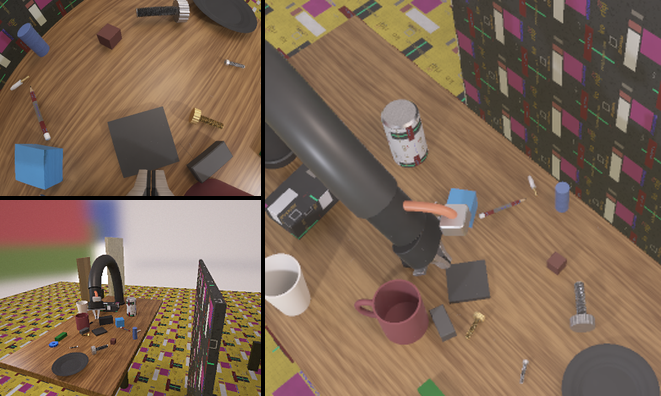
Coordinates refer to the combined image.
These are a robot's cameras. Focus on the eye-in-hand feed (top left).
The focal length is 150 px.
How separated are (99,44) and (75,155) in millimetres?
155

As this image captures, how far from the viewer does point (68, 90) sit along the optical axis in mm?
199

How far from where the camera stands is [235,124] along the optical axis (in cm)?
17.0

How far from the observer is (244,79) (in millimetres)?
187

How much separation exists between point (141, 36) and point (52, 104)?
15.7 cm

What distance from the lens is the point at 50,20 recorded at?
468 millimetres

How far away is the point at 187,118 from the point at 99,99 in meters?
0.112

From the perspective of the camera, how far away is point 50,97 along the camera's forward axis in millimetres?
199

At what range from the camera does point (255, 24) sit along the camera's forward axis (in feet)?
0.649

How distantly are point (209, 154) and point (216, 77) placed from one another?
0.108 metres

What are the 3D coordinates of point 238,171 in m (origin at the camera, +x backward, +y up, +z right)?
(-0.152, -0.097, 0.144)

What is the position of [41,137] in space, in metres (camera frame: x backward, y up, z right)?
(-0.185, -0.050, -0.126)

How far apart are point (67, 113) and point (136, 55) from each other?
0.393 feet

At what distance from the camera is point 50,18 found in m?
0.462

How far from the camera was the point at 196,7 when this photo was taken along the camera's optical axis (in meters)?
0.230

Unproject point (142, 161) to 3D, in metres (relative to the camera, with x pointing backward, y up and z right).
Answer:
(-0.160, -0.070, 0.012)

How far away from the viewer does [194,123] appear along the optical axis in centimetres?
16.5

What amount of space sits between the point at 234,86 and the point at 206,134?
0.277ft
